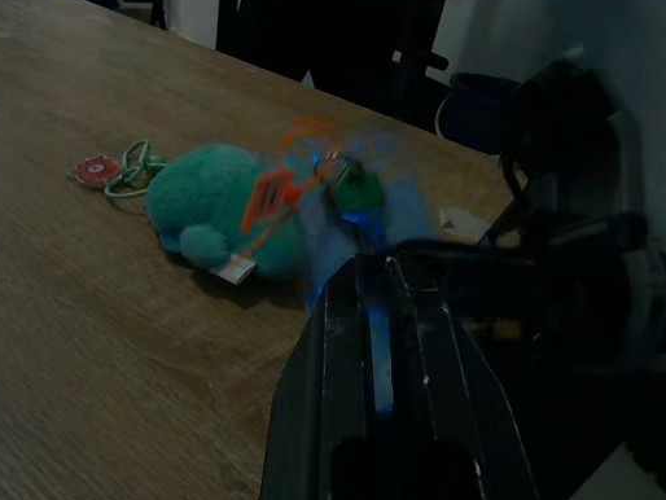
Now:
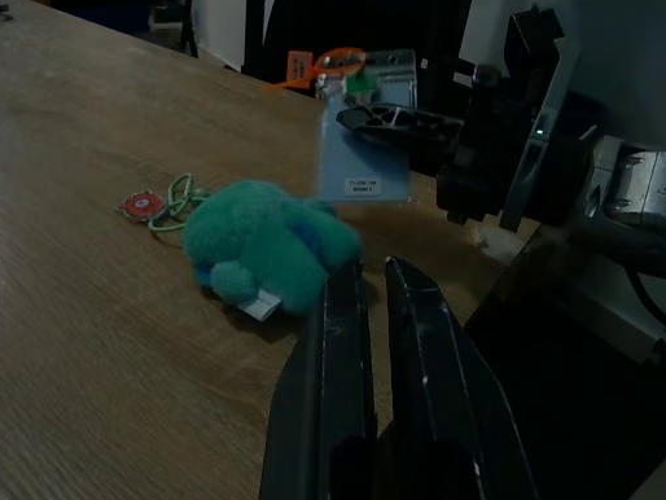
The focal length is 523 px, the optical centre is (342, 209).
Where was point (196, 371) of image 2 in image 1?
[140, 339]
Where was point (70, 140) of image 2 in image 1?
[20, 101]
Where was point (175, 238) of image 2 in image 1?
[129, 205]
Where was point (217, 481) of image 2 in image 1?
[154, 454]
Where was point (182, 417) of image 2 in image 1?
[120, 387]
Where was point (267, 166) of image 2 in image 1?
[230, 139]
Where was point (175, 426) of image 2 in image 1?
[112, 396]
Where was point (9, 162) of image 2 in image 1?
out of view
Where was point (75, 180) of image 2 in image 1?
[22, 141]
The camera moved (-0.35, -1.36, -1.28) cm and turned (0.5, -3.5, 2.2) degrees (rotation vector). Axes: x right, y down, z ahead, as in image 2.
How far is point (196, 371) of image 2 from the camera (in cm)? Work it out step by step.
Same point in image 1: (140, 339)
Lens distortion: small
With the camera's turn undone = (140, 339) rotated by (-0.5, 3.5, -2.2) degrees = (181, 348)
Disparity in y = 348 - 371 = -23 px
Pixels from centre = 348 - 209 = 139 px
Depth = (focal length × move down - pixels from centre × move ahead) / disparity = (523 × (-1.36) - 139 × (-1.28)) / (-23) = (-711.28 - (-177.92)) / (-23) = -533.36 / (-23) = 23.2 cm
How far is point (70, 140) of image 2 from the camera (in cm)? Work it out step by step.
Same point in image 1: (20, 101)
Lens distortion: too large to triangulate
Depth by eye ≈ 42.1 cm
